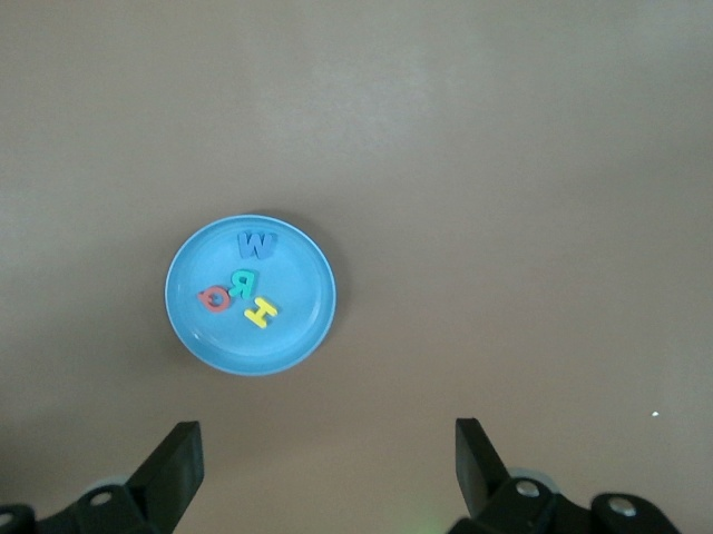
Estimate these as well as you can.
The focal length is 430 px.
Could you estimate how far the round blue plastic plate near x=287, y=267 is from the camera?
525 millimeters
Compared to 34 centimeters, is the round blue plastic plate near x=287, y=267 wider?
No
